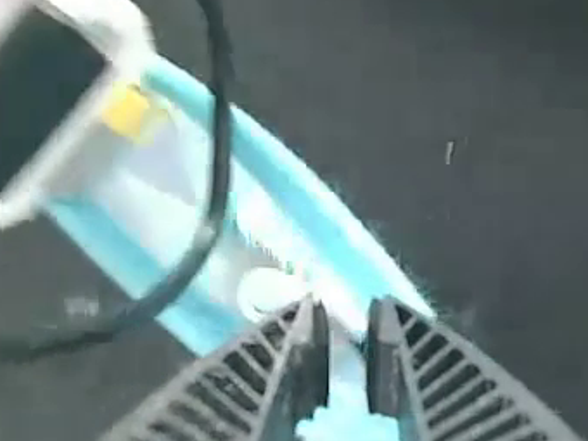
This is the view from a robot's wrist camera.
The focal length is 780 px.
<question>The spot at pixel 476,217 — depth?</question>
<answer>36.0 centimetres.</answer>
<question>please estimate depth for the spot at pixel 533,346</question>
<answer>33.6 centimetres.</answer>
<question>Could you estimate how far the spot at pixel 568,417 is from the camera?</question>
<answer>32.4 centimetres.</answer>
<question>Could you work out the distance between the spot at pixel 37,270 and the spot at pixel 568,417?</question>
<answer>24.1 centimetres.</answer>
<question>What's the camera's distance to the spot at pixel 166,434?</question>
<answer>10.3 centimetres.</answer>
